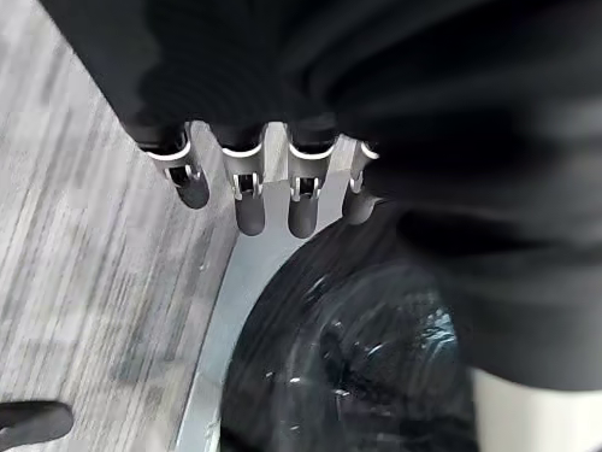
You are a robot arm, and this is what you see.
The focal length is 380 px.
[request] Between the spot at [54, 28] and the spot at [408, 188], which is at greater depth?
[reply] The spot at [54, 28]
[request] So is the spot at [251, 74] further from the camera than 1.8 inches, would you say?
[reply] Yes
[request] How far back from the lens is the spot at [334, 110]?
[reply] 2.8 inches
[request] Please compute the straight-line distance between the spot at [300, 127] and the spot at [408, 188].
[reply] 2.4 inches
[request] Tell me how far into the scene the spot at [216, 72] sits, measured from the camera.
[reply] 2.9 inches
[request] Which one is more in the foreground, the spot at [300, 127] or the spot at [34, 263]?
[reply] The spot at [300, 127]
